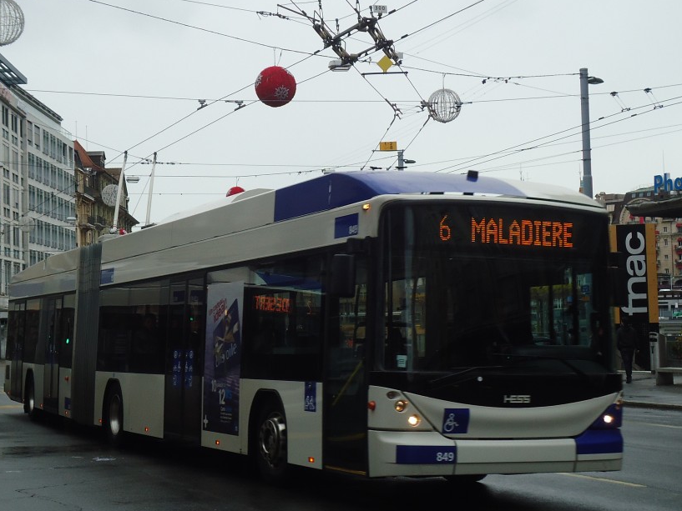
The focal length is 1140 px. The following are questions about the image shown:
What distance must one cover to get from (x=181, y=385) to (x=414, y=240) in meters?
5.35

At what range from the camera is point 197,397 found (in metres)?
13.4

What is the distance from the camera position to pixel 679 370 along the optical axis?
31.7m

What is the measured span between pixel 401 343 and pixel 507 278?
1.12 m

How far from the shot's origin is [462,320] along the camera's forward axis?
9488 millimetres

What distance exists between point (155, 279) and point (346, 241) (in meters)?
5.87

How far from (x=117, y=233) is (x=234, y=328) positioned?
6.85 metres

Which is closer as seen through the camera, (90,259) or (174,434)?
(174,434)

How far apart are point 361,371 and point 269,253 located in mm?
2542

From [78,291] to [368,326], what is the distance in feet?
34.4

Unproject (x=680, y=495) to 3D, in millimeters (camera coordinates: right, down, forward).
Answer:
(3146, 2229, 10671)

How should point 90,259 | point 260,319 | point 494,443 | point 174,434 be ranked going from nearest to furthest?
point 494,443
point 260,319
point 174,434
point 90,259

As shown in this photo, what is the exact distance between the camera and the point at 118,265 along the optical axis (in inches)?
666

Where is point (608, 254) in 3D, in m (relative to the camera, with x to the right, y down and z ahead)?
(2.40, -0.01, 10.35)

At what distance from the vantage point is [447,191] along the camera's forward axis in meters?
10.1

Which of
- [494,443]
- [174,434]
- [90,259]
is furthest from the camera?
[90,259]

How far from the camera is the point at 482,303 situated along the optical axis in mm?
9590

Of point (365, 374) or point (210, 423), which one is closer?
point (365, 374)

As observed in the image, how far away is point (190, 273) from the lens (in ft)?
45.9

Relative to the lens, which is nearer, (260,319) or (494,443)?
(494,443)

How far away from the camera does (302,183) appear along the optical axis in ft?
37.4

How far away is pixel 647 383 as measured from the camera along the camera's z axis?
32.3 m

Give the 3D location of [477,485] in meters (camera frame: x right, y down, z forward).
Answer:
(1.40, 2.37, 11.73)
